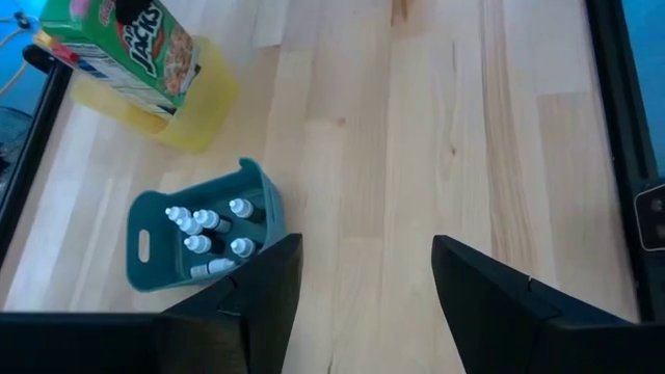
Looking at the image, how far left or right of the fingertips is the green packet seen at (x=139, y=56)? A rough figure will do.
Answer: Should be 19 cm to the left.
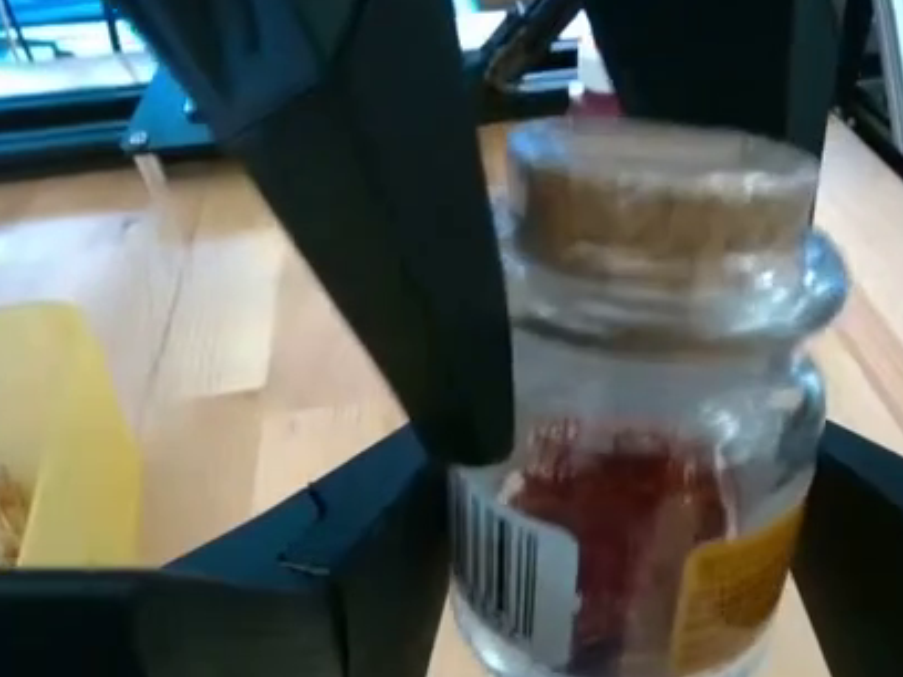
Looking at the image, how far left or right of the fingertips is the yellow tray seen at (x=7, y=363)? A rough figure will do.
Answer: Should be 18 cm to the left.
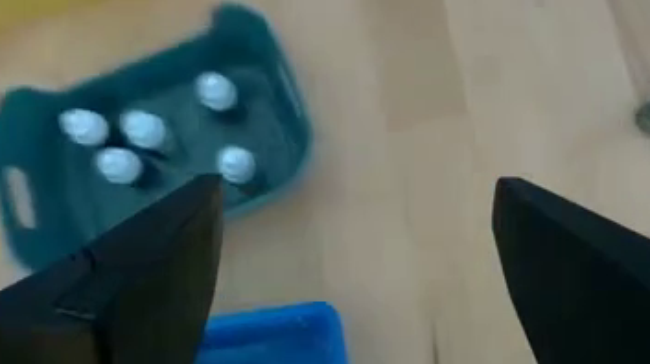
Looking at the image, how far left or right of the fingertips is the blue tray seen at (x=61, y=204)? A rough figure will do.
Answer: Should be 14 cm to the left.
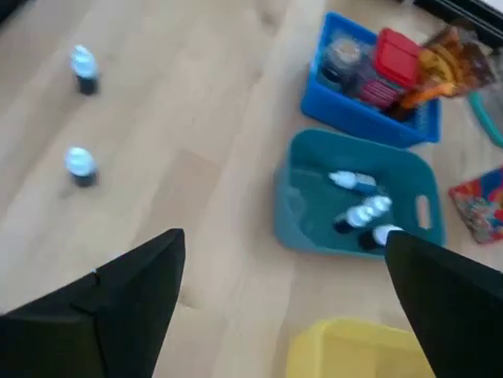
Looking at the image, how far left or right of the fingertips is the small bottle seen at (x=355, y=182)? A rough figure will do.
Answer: Should be 9 cm to the right.
